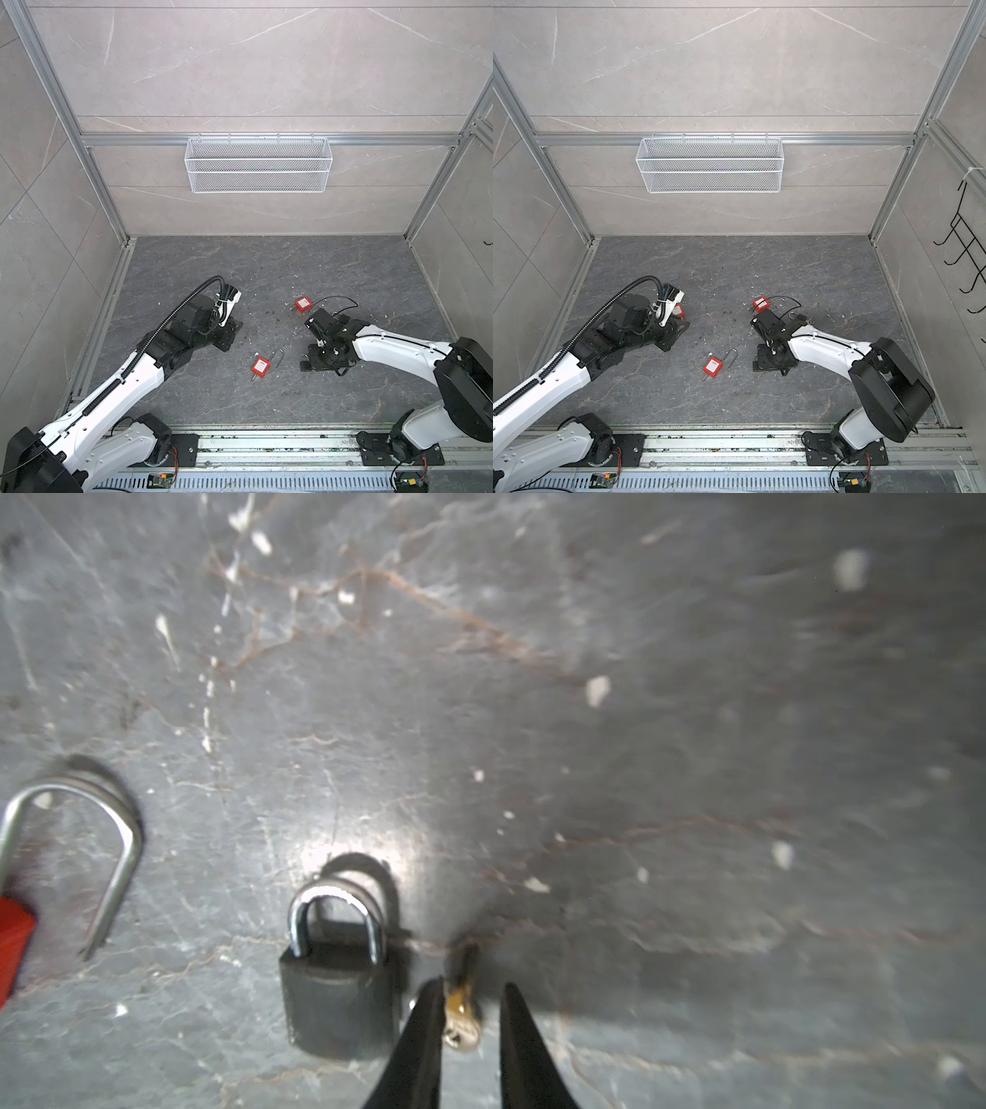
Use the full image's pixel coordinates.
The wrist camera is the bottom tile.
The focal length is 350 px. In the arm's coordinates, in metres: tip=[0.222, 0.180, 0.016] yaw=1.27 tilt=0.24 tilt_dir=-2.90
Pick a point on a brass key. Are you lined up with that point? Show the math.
Brass key: at (461, 1012)
Where the gripper would land: (470, 978)
Offset right in the picture: about -0.003 m
Offset up in the picture: about -0.008 m
Picture right, in the arm's axes = (cos(yaw), sin(yaw)) = (cos(1.27), sin(1.27)) = (0.296, 0.955)
Picture up, in the arm's axes = (-sin(yaw), cos(yaw)) = (-0.955, 0.296)
Move = offset right * picture right + offset up * picture up = -0.003 * (0.296, 0.955) + (-0.008) * (-0.955, 0.296) = (0.007, -0.005) m
Target = tip + move = (0.222, 0.180) + (0.007, -0.005) = (0.229, 0.175) m
Length of the move = sqrt(0.007^2 + (-0.005)^2) = 0.009 m
Lined up (within 0.02 m)? 0.009 < 0.02, so yes
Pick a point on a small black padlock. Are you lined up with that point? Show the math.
Small black padlock: at (342, 994)
Where the gripper would land: (470, 978)
Offset right in the picture: about -0.033 m
Offset up in the picture: about 0.002 m
Picture right, in the arm's axes = (cos(yaw), sin(yaw)) = (cos(1.27), sin(1.27)) = (0.296, 0.955)
Picture up, in the arm's axes = (-sin(yaw), cos(yaw)) = (-0.955, 0.296)
Move = offset right * picture right + offset up * picture up = -0.033 * (0.296, 0.955) + 0.002 * (-0.955, 0.296) = (-0.012, -0.031) m
Target = tip + move = (0.222, 0.180) + (-0.012, -0.031) = (0.210, 0.149) m
Length of the move = sqrt((-0.012)^2 + (-0.031)^2) = 0.033 m
Lined up (within 0.02 m)? 0.033 >= 0.02, so no
